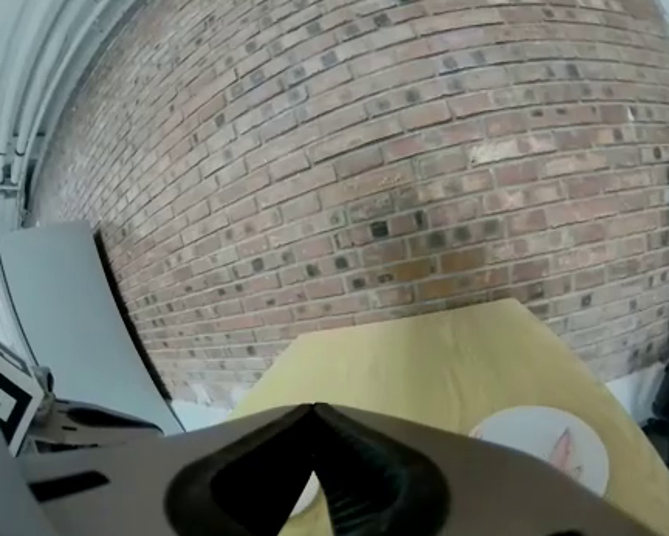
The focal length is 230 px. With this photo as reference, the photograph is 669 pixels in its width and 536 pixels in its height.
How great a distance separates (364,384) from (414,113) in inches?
23.71

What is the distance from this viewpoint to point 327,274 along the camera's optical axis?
65.2cm

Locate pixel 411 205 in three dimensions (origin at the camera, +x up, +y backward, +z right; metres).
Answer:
(0.153, -0.555, 0.187)

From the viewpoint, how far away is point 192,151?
66.8 centimetres

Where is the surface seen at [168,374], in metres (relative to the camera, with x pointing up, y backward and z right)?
(-0.584, -1.029, -0.923)

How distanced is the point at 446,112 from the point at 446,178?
161mm

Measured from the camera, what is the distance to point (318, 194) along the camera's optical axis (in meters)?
0.606

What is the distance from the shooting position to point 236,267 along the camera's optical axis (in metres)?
0.727

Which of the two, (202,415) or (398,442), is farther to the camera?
(202,415)

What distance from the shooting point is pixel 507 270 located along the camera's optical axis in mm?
523

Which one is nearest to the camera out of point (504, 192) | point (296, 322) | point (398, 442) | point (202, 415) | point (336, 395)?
point (398, 442)

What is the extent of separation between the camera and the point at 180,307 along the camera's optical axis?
2.802 feet

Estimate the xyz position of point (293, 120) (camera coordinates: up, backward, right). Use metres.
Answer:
(0.401, -0.572, -0.104)

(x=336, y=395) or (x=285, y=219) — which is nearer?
(x=336, y=395)

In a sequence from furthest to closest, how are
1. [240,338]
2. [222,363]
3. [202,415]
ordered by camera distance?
[202,415]
[222,363]
[240,338]

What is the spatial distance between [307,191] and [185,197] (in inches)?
18.45

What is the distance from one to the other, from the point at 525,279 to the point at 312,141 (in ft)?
2.138

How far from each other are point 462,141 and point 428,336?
45.6cm

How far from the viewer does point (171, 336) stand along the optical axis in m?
0.926

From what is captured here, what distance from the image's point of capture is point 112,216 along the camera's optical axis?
2.849 feet

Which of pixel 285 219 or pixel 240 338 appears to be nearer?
pixel 285 219

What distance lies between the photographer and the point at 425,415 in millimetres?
274

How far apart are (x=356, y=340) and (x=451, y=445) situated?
52.3 centimetres
